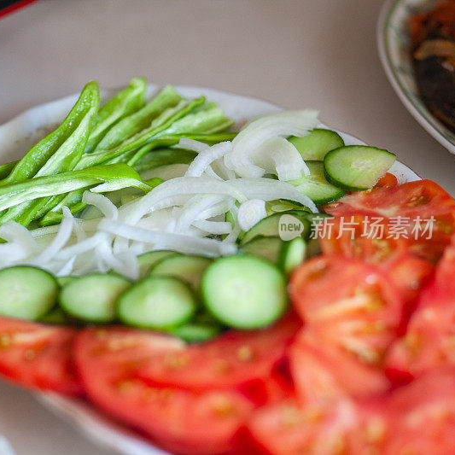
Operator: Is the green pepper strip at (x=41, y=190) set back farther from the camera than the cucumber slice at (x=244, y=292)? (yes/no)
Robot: yes
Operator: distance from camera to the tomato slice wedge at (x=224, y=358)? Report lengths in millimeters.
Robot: 304 millimeters, roughly.
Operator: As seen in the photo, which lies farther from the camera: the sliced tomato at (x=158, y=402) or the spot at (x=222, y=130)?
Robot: The spot at (x=222, y=130) is farther.
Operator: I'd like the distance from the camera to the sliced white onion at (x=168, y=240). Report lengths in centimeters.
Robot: Estimated at 37.7 centimeters.
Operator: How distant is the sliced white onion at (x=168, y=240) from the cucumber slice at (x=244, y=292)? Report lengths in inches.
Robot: Roughly 2.5 inches.
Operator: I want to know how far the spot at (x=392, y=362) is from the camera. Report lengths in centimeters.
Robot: The depth is 30.2 centimeters.
